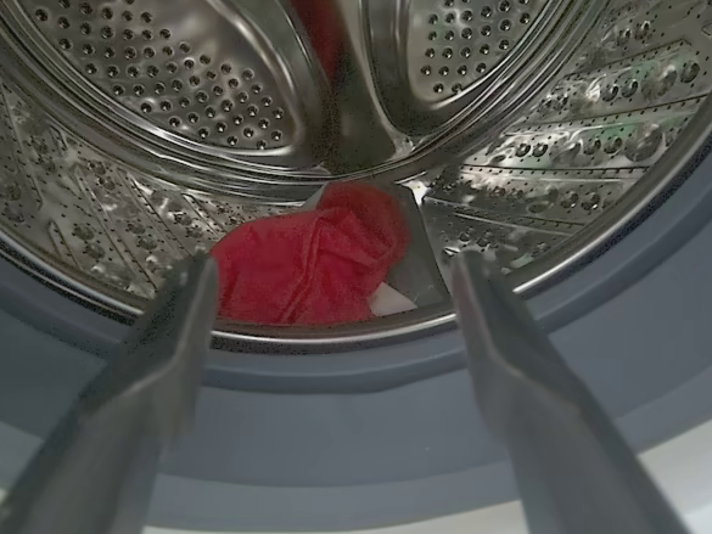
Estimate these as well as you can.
**Question:** the camera and the spot at pixel (649, 82) less than 100 cm apart?
**Answer:** yes

**Question:** Looking at this photo, what's the depth of the spot at pixel (549, 12)?
**Answer:** roughly 52.3 cm

**Question:** Depth reading at the spot at pixel (26, 386)?
**Answer:** roughly 19.9 cm

**Question:** Range to the spot at pixel (600, 155)?
**Answer:** roughly 45.0 cm

**Question:** Between the spot at pixel (357, 377) and the spot at pixel (280, 129), how much farther out is the latter?
**Answer:** roughly 28.1 cm

